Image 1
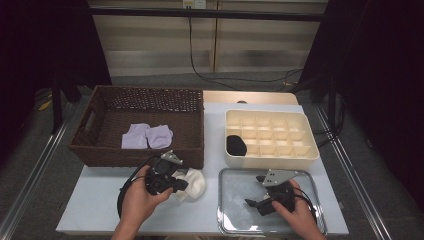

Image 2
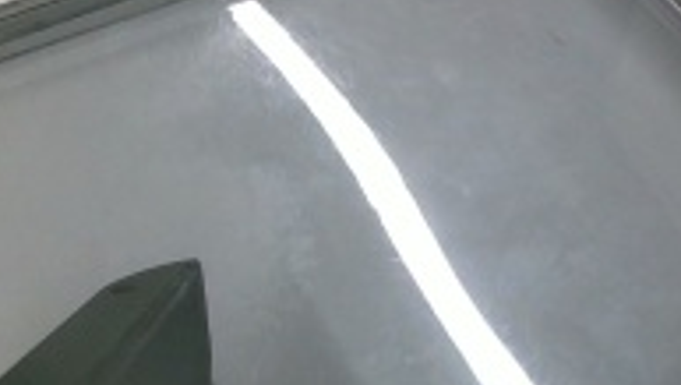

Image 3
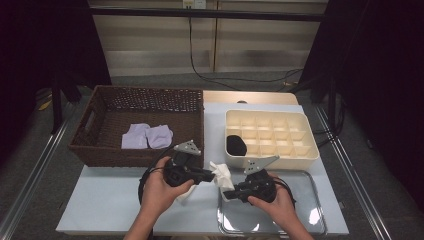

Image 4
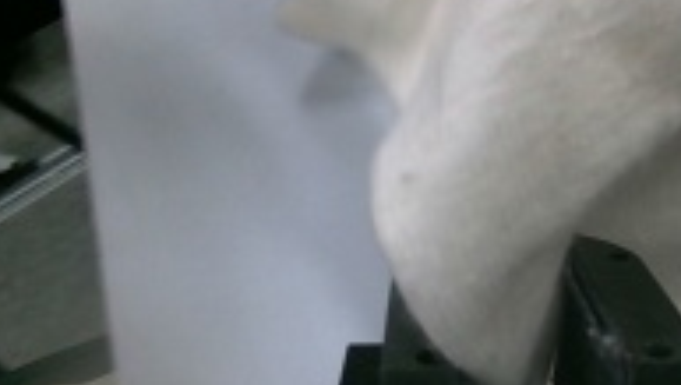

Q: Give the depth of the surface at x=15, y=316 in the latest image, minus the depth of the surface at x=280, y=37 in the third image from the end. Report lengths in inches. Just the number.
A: 44.7
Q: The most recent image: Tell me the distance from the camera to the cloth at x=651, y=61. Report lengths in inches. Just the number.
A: 2.9
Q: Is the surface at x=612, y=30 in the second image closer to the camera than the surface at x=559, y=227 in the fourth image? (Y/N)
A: N
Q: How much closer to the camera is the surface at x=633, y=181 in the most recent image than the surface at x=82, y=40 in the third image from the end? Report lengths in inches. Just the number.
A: 2.1
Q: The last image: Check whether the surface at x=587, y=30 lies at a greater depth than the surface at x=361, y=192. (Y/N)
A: N
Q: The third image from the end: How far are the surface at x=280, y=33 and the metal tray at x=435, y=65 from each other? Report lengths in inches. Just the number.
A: 1.1
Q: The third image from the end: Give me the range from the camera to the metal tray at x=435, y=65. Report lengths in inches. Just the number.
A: 5.4
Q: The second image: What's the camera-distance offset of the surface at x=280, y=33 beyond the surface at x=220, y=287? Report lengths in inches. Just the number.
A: 1.1
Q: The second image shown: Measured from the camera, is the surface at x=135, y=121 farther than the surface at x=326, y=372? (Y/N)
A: Y
